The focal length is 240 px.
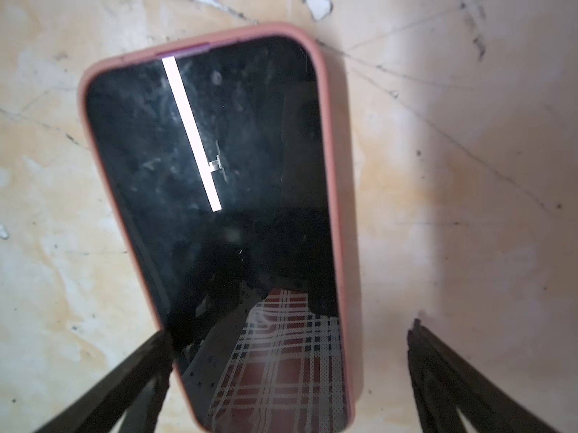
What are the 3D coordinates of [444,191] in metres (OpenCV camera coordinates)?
(0.053, -0.008, 0.083)

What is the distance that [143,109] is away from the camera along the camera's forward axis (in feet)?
0.234

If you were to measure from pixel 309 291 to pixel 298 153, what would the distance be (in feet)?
0.160

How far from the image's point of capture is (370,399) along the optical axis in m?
0.116

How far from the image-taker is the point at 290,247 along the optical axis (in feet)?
0.289

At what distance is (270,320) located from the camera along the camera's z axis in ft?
0.320

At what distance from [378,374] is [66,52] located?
16.4 centimetres

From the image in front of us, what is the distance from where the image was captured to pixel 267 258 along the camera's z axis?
9.0cm

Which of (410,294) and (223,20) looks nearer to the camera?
(223,20)

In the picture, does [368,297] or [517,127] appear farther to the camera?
[368,297]

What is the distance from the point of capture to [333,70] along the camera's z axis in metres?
0.073

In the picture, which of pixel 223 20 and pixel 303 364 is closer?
pixel 223 20

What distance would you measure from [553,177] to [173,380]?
172 millimetres

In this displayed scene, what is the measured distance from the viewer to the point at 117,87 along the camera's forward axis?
0.226 feet

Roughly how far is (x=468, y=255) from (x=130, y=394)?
12.0cm

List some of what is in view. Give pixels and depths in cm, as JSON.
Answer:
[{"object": "purple strip", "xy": [182, 51], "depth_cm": 6.5}, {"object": "phone", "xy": [224, 209], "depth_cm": 8.4}, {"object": "table", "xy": [501, 188], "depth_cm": 8.1}]

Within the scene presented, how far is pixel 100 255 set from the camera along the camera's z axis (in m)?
0.099

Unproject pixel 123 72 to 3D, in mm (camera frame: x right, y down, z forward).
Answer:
(-46, -38, 67)
